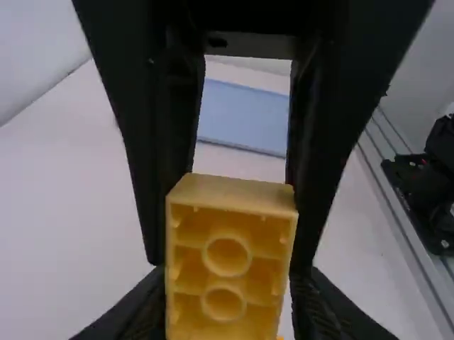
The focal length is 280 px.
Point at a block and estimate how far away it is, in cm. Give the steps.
Pixel: (230, 227)
Opposite edges: (166, 256), (289, 257)
Apparent size = √((289 − 166)² + (257 − 256)²) = 123 px
Actual size ≈ 3.2 cm
Distance = focal length × actual size / apparent size = 280 × 3.2 / 123 = 7.3 cm
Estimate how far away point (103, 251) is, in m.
0.333
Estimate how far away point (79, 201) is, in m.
0.381
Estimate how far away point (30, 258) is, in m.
0.311
